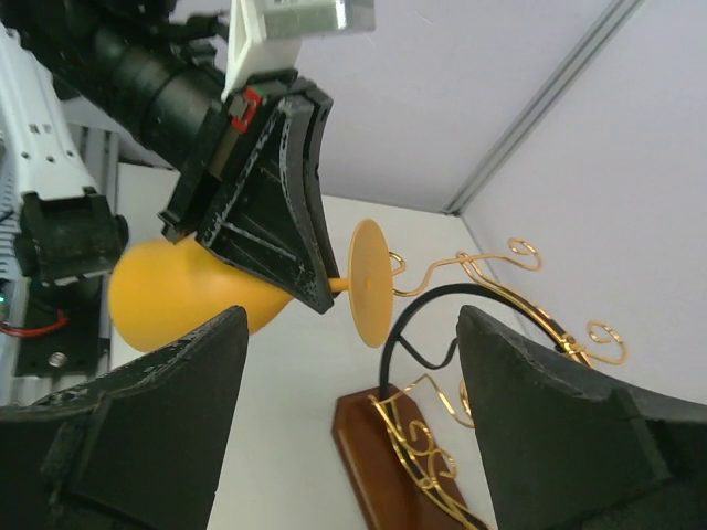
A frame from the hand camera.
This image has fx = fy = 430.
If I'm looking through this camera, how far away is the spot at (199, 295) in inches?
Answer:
Depth: 10.1 inches.
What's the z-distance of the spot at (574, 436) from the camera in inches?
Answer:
Around 2.8 inches.
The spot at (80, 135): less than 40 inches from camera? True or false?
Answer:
true
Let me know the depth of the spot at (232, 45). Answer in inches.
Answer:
It's about 7.1 inches away.
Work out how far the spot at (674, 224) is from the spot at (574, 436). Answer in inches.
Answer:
roughly 29.3 inches
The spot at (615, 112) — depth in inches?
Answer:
Close to 29.2 inches.
